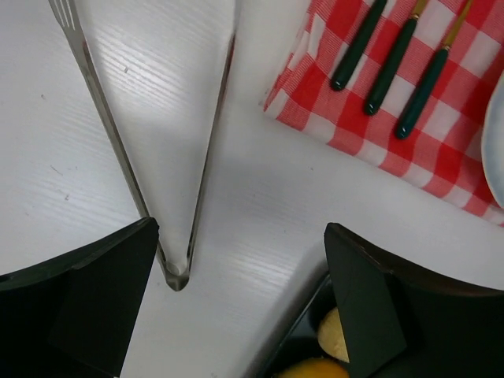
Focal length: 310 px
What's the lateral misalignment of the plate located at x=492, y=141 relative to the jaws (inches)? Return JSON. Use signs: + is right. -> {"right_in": 8.3}
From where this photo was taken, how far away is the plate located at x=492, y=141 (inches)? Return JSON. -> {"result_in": 10.3}
